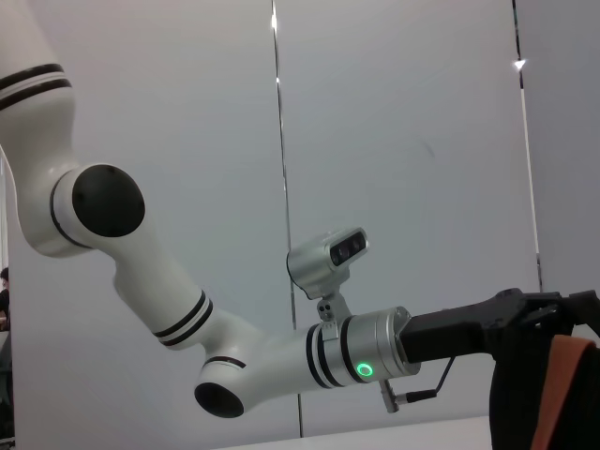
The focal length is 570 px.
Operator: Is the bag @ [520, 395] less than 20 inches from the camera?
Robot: Yes.
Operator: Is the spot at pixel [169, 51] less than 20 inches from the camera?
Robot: No.
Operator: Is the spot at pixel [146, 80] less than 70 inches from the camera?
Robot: Yes.
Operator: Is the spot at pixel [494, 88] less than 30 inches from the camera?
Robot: No.
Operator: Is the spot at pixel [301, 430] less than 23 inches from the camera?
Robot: No.
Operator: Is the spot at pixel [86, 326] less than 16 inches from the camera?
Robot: No.
